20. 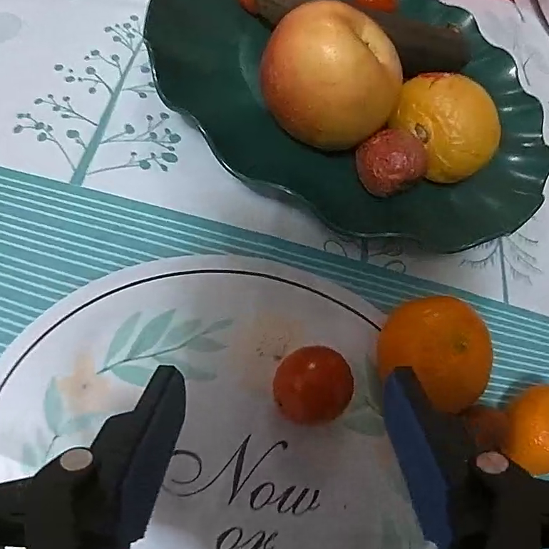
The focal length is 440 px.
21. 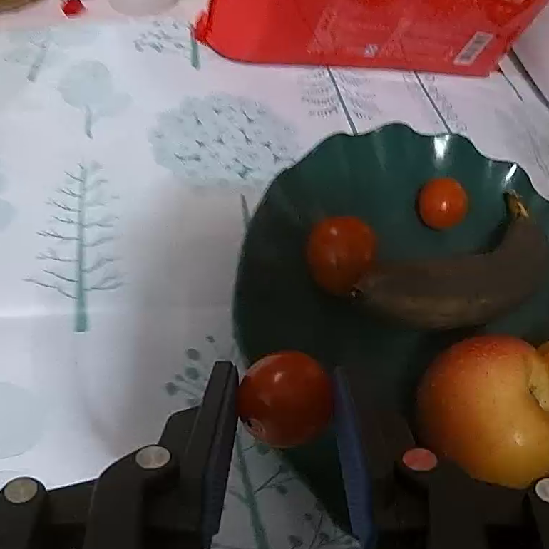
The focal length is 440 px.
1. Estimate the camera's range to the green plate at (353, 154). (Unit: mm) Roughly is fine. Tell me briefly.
228 millimeters.
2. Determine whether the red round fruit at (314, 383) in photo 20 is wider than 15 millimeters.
yes
